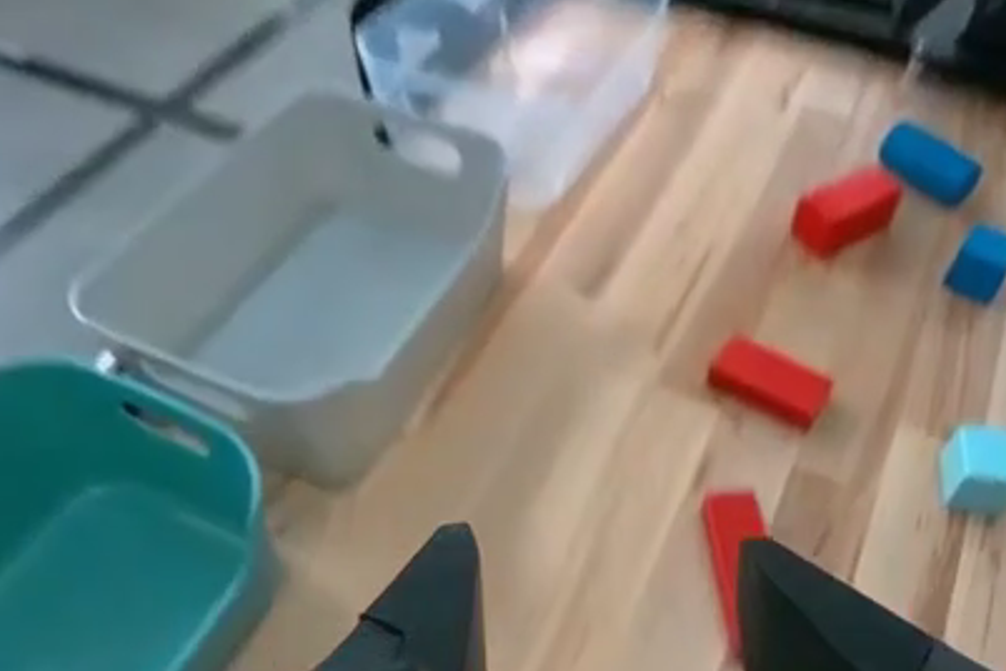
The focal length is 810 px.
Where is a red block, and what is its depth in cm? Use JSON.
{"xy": [847, 209], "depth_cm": 47.9}
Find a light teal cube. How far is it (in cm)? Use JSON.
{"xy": [979, 459], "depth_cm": 37.8}
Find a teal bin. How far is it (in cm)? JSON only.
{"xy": [33, 572], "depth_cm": 35.6}
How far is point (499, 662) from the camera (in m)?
0.345
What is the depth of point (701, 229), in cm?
50.7
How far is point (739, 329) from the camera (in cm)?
46.1
